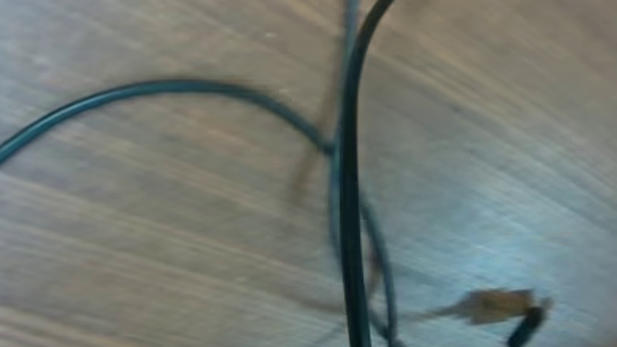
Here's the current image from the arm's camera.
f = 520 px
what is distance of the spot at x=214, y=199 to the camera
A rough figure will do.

0.17 meters

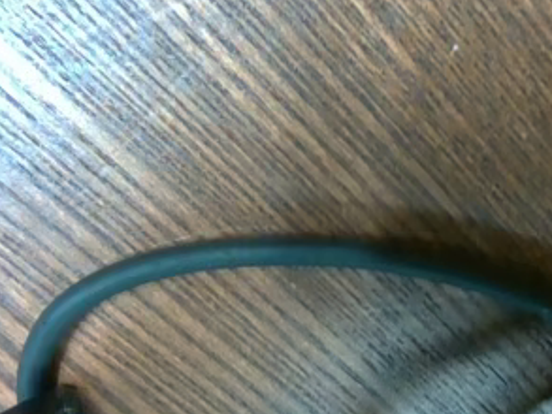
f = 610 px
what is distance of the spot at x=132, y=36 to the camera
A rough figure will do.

0.08 meters

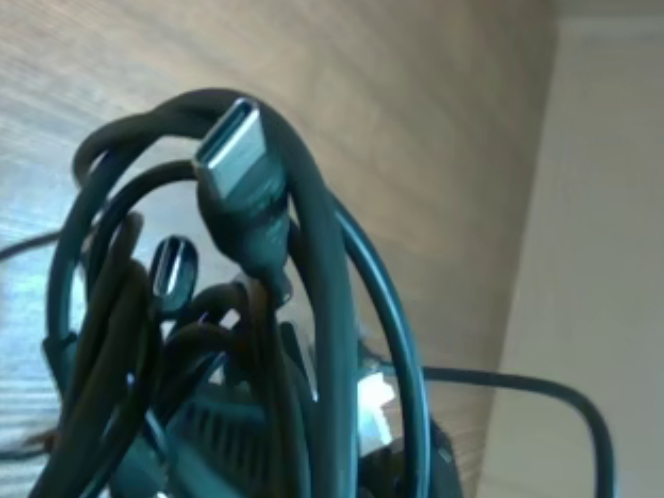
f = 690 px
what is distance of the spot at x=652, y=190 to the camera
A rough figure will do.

0.90 meters

